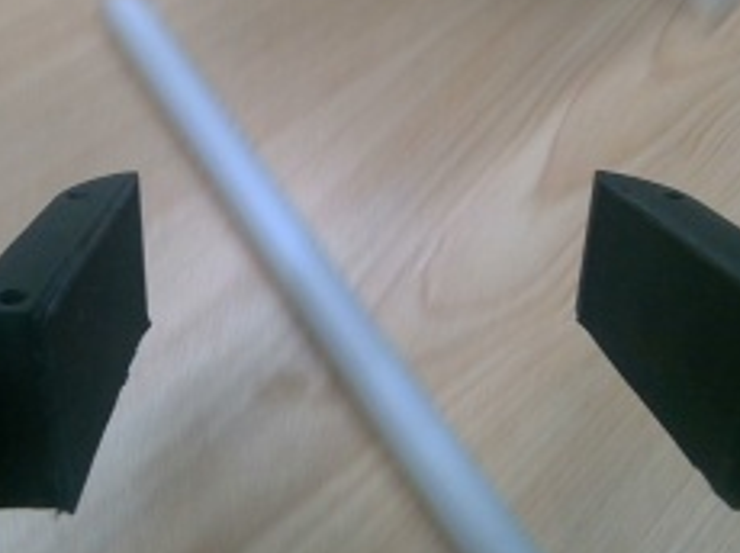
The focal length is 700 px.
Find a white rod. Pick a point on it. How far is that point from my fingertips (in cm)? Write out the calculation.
Where the fingertips would meet: pixel (349, 226), depth ≈ 11.4 cm
White rod: pixel (452, 487), depth ≈ 14.0 cm
Forward = object depth - fingertip depth = 14.0 - 11.4 = 2.6 cm
Right of the fingertips ≈ 2.3 cm
Down from the fingertips ≈ 5.4 cm
Total distance = √(forward² + right² + down²) = √(2.6² + 2.3² + 5.4²) = 6.4 cm
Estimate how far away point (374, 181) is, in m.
0.173
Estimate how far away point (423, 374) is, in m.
0.152
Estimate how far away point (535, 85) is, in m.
0.192
